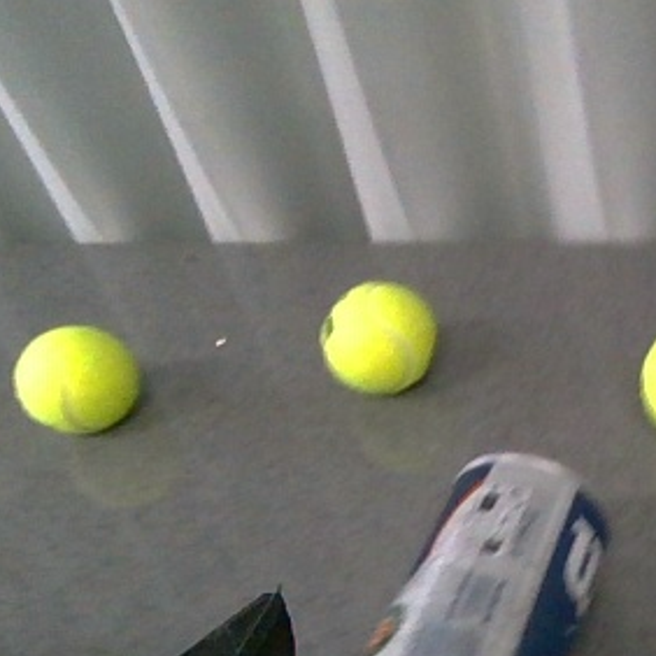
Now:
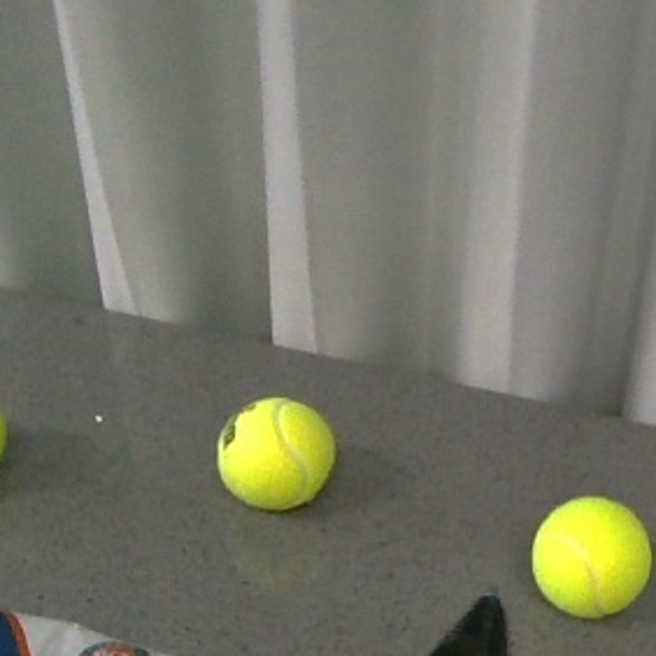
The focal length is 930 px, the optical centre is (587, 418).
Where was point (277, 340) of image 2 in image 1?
[375, 237]
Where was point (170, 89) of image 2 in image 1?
[212, 3]
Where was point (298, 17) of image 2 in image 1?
out of view
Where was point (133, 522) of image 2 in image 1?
[264, 428]
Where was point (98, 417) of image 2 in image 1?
[220, 340]
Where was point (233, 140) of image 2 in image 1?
[284, 41]
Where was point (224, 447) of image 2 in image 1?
[326, 341]
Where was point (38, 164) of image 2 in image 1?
[119, 113]
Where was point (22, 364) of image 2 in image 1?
[148, 306]
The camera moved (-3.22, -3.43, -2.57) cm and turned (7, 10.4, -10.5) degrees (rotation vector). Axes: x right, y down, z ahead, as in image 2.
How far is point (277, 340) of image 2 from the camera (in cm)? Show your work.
Match in image 1: (375, 237)
Lens distortion: small
With the camera's turn undone = (375, 237) rotated by (-7, -10.4, 10.5) degrees = (223, 293)
Shift in x = 223 − 277 = -54 px
Pixels from centre = 223 − 587 = -364 px
Depth = (focal length × move right − pixels from centre × move ahead) ÷ shift = (930 × (-3.22) − (-364) × (-2.57)) ÷ (-54) = (-2994.6 − 935.48) ÷ (-54) = -3930.08 ÷ (-54) = 72.8 cm
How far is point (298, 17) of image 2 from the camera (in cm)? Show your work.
Match in image 1: out of view, so can't triangulate
Depth ≈ 57.5 cm
